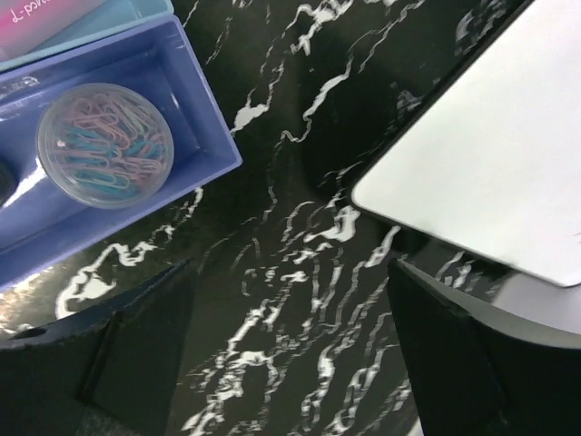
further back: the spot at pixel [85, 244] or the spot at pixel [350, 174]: spot at pixel [350, 174]
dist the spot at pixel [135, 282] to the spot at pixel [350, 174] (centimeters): 19
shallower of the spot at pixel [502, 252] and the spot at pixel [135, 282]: spot at pixel [135, 282]
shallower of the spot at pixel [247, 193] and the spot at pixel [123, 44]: spot at pixel [123, 44]
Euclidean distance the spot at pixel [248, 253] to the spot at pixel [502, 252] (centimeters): 27
